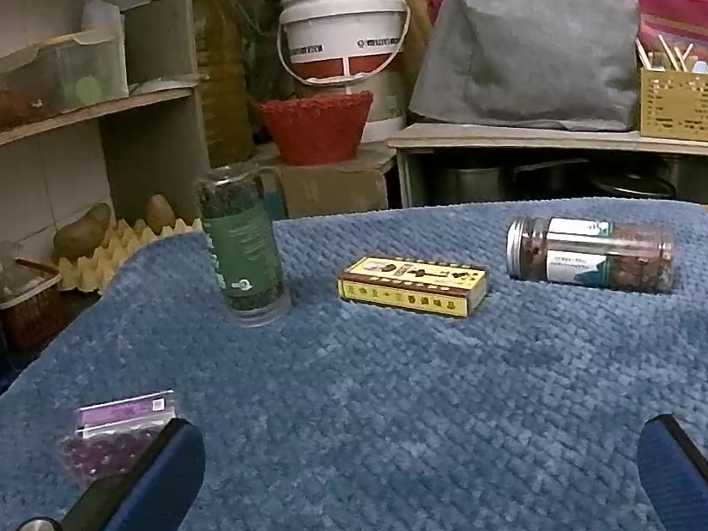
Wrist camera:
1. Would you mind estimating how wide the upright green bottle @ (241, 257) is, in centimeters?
5.4
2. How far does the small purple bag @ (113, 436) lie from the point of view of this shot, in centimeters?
28.5
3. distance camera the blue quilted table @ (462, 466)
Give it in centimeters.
26.8
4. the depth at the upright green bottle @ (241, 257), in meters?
0.412
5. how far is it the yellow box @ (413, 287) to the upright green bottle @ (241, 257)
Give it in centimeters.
14.3
